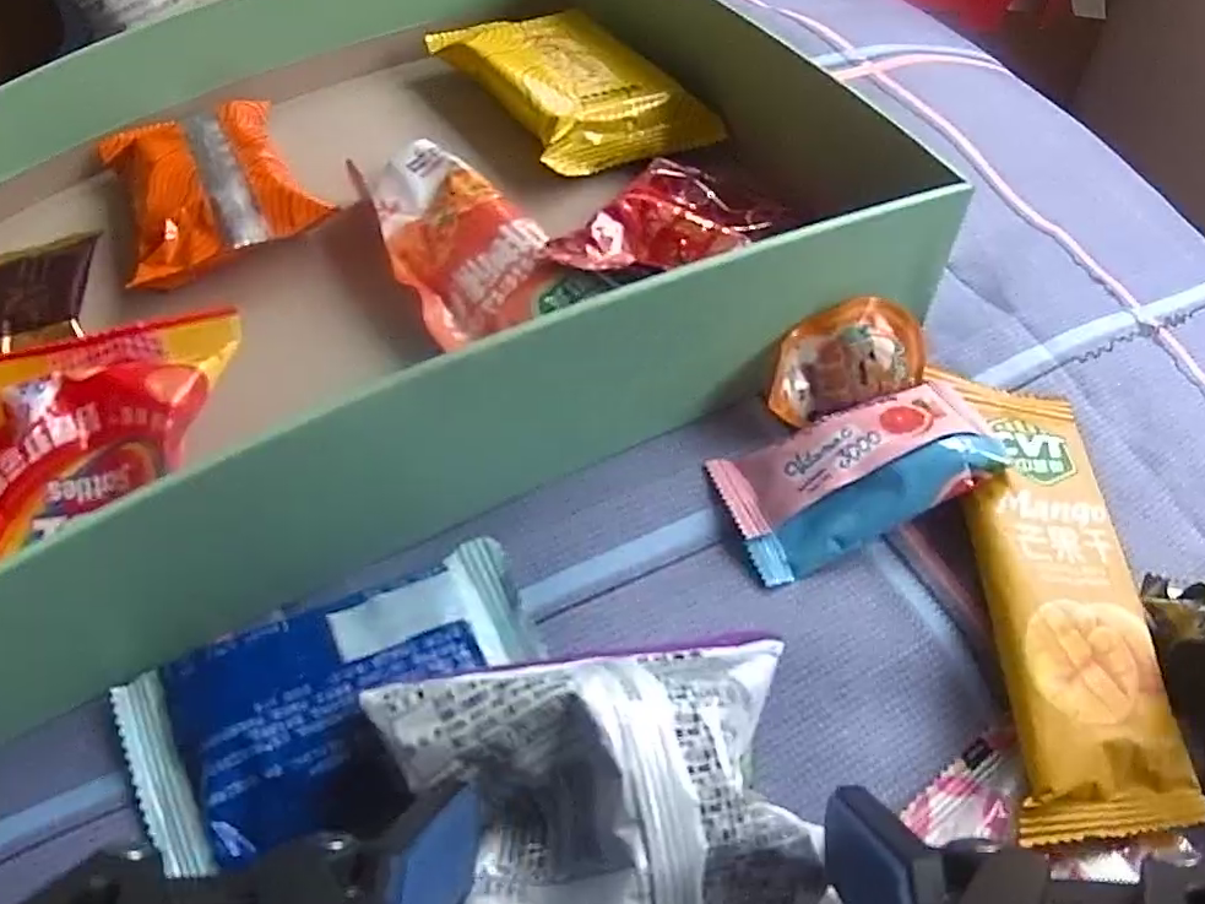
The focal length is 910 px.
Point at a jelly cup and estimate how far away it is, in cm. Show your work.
Position in the image: (840, 362)
Endpoints: (824, 312), (858, 404)
Size in the image = √((858 − 824)² + (404 − 312)²) = 98 px
Actual size ≈ 2.6 cm
Distance = focal length × actual size / size in the image = 910 × 2.6 / 98 = 24.1 cm
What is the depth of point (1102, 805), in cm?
17.7
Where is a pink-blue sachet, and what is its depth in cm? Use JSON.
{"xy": [859, 485], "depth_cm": 21.8}
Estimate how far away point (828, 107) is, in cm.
25.3
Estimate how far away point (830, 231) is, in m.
0.205
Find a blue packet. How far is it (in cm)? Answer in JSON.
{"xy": [269, 714], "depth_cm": 17.7}
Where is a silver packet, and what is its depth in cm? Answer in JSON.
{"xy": [624, 811], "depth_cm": 14.1}
